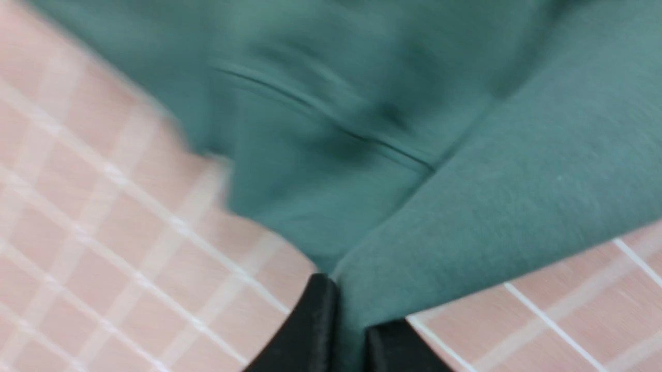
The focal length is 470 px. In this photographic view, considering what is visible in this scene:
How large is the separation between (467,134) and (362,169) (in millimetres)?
38

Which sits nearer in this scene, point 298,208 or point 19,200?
point 298,208

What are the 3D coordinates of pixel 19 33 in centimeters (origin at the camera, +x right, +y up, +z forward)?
(-13.5, 6.8, 20.1)

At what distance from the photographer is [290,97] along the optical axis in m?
0.17

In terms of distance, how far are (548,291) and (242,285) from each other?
14.7 cm

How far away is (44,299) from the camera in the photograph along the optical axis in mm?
276

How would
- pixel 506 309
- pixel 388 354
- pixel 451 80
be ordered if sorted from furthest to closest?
pixel 506 309
pixel 451 80
pixel 388 354

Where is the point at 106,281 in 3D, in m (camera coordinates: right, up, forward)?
(-0.126, -0.050, 0.260)

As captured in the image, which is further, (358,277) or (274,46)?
(274,46)

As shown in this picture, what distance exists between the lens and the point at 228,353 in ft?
0.85

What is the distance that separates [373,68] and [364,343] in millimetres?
98

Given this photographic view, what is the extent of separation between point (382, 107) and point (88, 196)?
0.534ft

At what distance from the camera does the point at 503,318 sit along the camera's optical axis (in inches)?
8.79

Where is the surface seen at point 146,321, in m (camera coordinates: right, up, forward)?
(-0.106, -0.074, 0.267)

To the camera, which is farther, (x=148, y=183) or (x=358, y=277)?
(x=148, y=183)

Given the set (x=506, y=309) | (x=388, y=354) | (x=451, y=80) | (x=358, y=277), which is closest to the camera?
(x=388, y=354)

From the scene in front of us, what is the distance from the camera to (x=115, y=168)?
8.89 inches

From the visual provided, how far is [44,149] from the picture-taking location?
228 mm

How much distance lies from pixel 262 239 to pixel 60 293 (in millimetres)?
135

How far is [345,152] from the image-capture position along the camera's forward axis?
17.0 cm

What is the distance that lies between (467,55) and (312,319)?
0.10 meters

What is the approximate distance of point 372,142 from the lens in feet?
0.55

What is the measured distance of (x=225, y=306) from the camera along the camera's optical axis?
0.813ft
